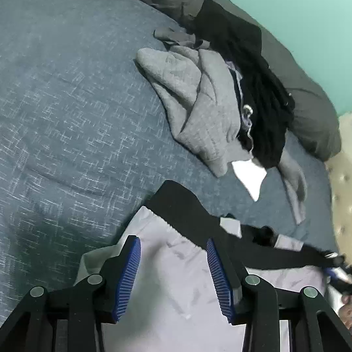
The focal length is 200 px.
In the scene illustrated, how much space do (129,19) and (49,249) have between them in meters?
0.46

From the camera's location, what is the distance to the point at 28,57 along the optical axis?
0.18 meters

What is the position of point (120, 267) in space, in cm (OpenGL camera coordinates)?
(-2.6, -4.2, -8.5)

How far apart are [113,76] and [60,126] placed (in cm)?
12.2

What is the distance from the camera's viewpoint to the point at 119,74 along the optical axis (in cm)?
27.0

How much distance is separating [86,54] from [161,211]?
25.4 cm

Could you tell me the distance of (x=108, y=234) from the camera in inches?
7.24

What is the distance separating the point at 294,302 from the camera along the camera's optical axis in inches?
2.49

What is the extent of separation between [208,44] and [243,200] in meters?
0.33

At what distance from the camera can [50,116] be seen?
0.606 ft

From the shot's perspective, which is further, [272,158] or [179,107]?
[272,158]

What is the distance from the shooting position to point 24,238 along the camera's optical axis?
131 millimetres

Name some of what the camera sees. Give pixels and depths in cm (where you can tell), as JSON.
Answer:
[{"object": "blue bedspread", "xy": [9, 128], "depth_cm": 14.9}, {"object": "teal wall", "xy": [336, 30]}, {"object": "lilac cloth", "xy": [166, 308]}, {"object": "black garment", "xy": [251, 88], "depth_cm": 34.4}, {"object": "black waistband", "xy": [185, 208], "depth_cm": 23.9}, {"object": "dark grey duvet", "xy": [313, 118], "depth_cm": 69.4}]

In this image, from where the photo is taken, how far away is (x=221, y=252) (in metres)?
0.10

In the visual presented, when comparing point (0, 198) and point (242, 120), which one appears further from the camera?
point (242, 120)

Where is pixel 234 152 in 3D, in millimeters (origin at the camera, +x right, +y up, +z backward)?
(112, 46, -376)

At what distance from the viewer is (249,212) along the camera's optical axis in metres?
0.36

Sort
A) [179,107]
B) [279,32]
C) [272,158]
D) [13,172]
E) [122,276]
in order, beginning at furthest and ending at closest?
[279,32]
[272,158]
[179,107]
[13,172]
[122,276]
